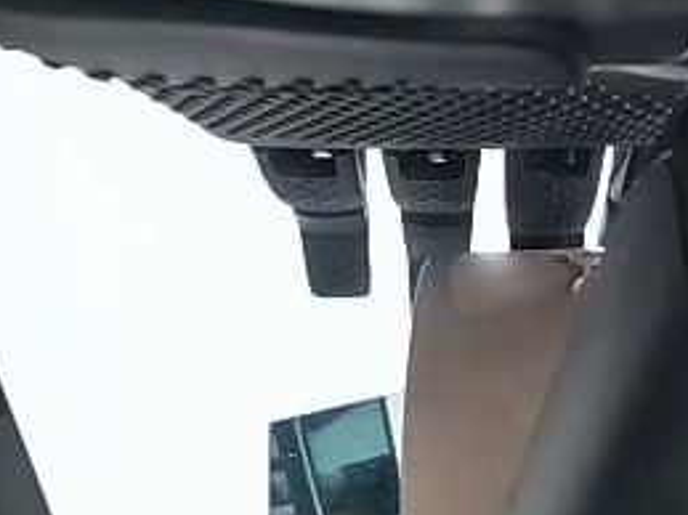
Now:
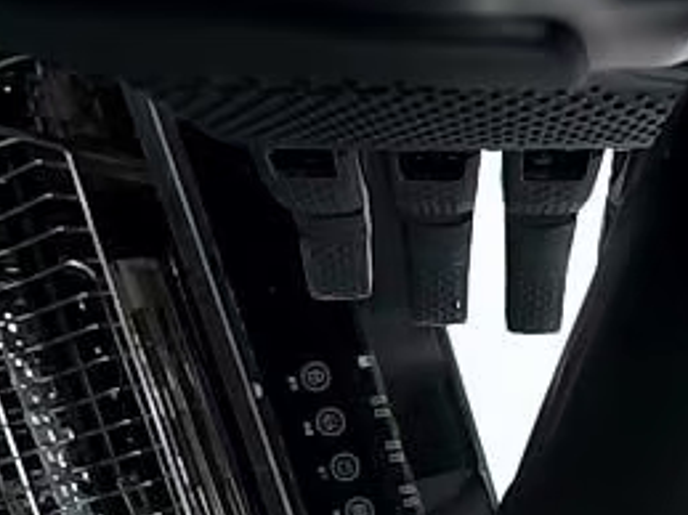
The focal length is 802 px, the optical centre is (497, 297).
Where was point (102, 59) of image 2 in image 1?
on the gripper
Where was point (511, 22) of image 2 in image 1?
on the gripper
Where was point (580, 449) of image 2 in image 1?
on the gripper
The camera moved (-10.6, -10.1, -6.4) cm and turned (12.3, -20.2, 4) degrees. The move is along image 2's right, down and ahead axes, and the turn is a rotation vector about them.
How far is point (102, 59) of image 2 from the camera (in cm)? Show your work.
In image 1: it moves with the camera, so can't triangulate
Depth by eye ≈ 6.5 cm
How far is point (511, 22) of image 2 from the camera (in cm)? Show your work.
In image 1: it moves with the camera, so can't triangulate
Depth by eye ≈ 5.8 cm
